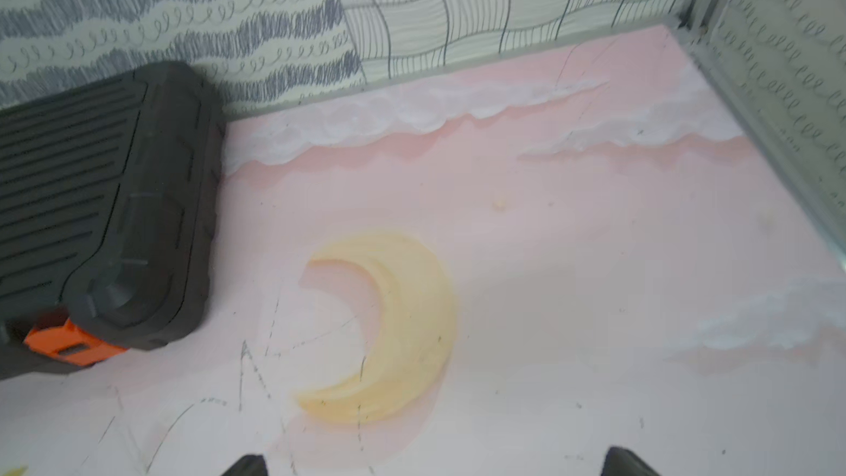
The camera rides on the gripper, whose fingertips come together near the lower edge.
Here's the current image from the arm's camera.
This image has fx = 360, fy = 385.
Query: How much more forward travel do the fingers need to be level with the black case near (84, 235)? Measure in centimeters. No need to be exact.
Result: 19 centimeters in the pointing direction.
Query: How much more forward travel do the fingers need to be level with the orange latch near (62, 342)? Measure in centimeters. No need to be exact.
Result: 14 centimeters in the pointing direction.
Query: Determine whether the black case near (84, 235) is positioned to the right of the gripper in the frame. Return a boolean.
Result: false
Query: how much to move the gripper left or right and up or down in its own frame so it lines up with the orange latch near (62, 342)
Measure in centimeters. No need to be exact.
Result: Shift 26 centimeters left and 7 centimeters down.
